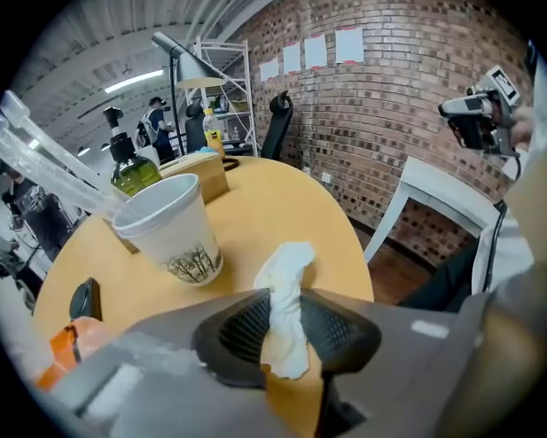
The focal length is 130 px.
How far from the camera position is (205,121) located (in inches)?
16.51

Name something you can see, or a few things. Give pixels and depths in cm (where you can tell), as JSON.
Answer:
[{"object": "round wooden table", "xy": [268, 193], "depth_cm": 26.7}, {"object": "paper cup", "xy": [170, 234], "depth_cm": 7.4}, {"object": "crumpled white tissue", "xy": [286, 279]}, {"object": "dark bottle", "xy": [129, 168]}]

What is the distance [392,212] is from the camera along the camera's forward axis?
0.424 metres

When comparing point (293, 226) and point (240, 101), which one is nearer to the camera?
point (293, 226)

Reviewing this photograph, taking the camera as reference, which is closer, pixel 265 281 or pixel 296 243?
pixel 265 281

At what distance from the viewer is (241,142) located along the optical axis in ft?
4.151

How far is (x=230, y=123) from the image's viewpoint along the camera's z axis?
160.8cm

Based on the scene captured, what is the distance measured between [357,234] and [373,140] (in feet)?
2.738

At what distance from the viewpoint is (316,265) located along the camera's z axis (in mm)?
139

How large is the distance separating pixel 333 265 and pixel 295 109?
4.922ft

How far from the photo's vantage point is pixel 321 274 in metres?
0.130

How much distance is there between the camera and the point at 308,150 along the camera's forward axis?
1238 millimetres

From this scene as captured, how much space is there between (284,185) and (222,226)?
16.3cm

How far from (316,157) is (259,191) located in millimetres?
1178

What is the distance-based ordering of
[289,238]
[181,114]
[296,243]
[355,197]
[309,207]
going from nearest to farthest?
1. [296,243]
2. [289,238]
3. [309,207]
4. [355,197]
5. [181,114]

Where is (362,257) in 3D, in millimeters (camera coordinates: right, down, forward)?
(106, 46, 138)

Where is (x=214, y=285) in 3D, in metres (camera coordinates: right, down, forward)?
(-0.062, 0.069, 0.128)

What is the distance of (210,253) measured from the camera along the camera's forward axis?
0.378ft
